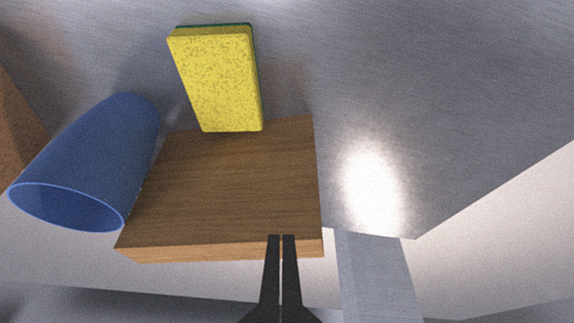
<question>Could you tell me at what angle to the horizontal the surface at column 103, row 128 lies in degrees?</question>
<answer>About 85 deg</answer>
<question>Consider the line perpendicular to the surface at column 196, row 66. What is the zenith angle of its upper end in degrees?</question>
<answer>About 0 deg</answer>
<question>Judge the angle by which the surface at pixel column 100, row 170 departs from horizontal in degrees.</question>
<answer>About 89 deg</answer>
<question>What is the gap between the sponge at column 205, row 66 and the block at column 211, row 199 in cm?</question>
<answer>About 0.5 centimetres</answer>
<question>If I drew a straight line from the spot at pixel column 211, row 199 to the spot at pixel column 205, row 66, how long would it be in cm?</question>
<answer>About 12.2 centimetres</answer>
